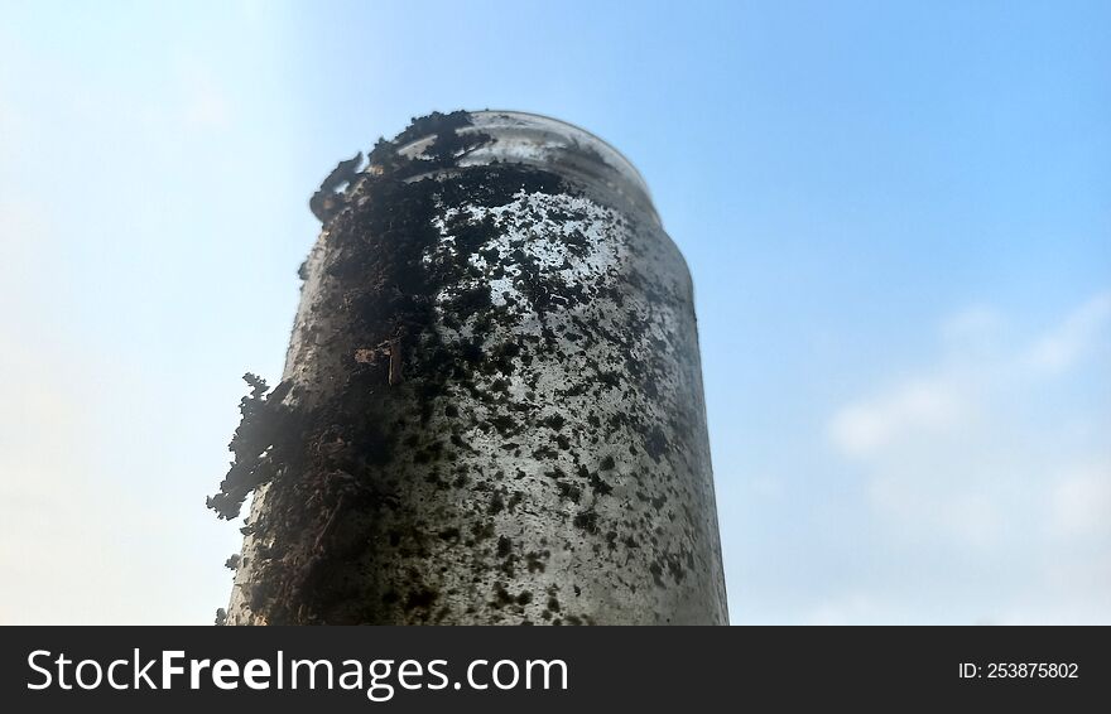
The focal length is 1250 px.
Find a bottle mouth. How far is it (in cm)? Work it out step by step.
Position in the image: (547, 153)
Endpoints: (398, 148), (643, 178)
Apparent size = sqrt((643 - 398)^2 + (178 - 148)^2) = 247 px
Actual size ≈ 4.6 cm
Depth = focal length * actual size / apparent size = 1250 * 4.6 / 247 = 23.3 cm
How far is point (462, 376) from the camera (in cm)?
19.0
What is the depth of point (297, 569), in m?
0.178
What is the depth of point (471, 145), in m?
0.228
